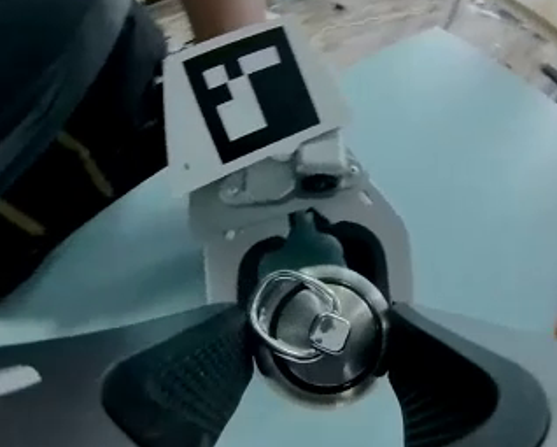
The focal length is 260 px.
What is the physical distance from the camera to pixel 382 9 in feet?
6.27

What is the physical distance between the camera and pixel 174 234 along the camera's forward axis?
0.26 meters

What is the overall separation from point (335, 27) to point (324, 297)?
2386 mm

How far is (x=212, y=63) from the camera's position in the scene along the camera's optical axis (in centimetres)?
10.9

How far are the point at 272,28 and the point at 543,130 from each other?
0.47 m

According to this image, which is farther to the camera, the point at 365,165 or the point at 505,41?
the point at 505,41

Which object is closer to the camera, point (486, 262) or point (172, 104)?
point (172, 104)

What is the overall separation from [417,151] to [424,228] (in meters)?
0.10

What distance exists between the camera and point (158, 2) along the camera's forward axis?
2074 mm

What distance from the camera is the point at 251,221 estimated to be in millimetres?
148

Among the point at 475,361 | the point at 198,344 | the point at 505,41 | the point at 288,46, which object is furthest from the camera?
the point at 505,41

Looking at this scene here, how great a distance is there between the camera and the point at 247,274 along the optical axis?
0.527 feet

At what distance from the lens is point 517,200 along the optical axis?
0.795ft

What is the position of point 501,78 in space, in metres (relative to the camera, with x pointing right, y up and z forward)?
(0.415, 0.263, 0.333)

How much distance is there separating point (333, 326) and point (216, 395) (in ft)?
0.14

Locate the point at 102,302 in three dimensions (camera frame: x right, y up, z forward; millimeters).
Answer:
(-168, -78, 236)

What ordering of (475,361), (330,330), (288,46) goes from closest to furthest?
(475,361) → (330,330) → (288,46)

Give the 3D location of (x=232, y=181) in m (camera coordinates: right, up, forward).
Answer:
(-0.026, 0.023, 0.145)

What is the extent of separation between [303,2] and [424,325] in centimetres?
288.3

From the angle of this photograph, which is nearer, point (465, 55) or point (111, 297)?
point (111, 297)

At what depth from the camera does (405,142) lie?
0.945 ft

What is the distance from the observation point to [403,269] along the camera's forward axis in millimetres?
147

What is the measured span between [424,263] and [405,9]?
2991mm
